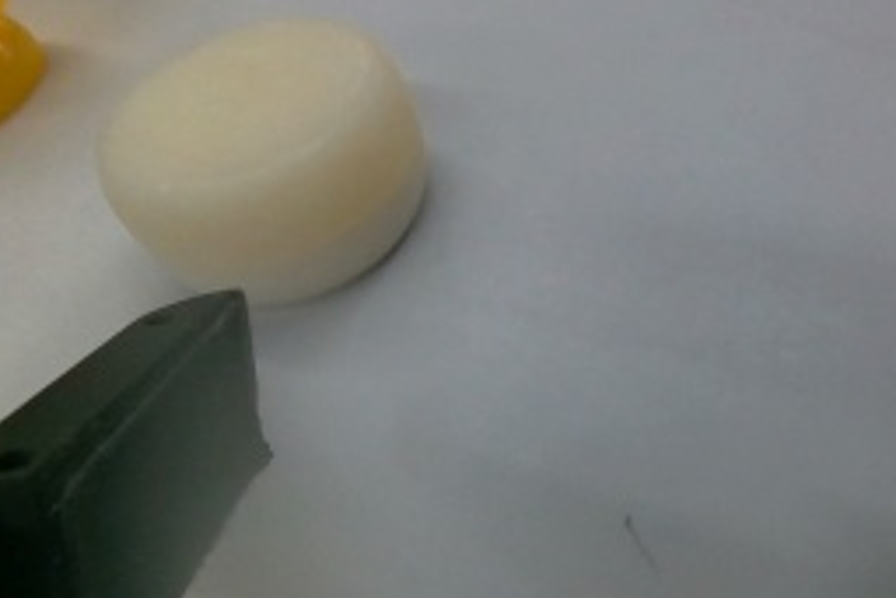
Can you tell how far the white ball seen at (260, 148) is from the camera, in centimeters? 14.5 cm
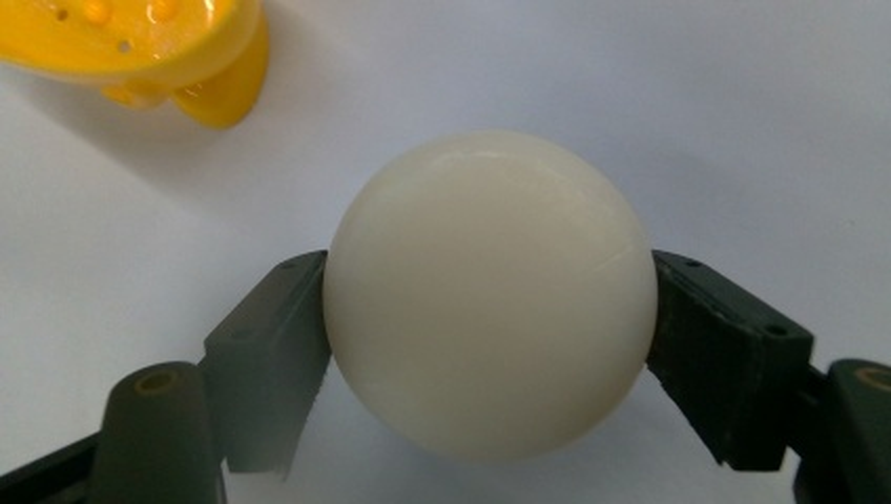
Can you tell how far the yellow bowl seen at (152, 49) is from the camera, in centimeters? 10.5 cm
